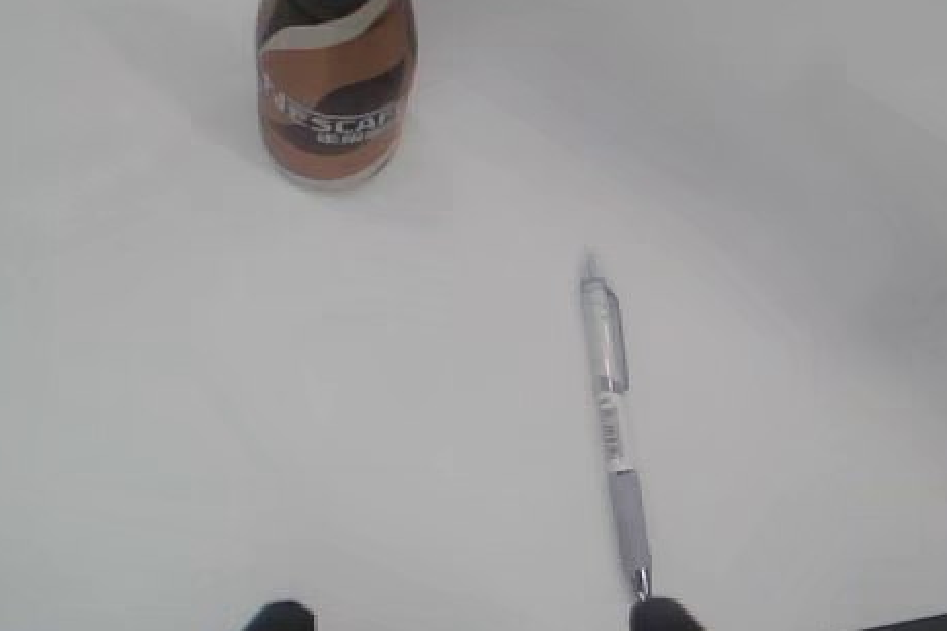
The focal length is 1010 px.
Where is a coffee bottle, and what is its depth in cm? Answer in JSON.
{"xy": [337, 29], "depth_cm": 32.0}
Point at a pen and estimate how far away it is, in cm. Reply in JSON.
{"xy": [609, 373], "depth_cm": 41.8}
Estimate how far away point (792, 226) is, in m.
0.457
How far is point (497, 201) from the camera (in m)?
0.434
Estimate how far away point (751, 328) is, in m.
0.443
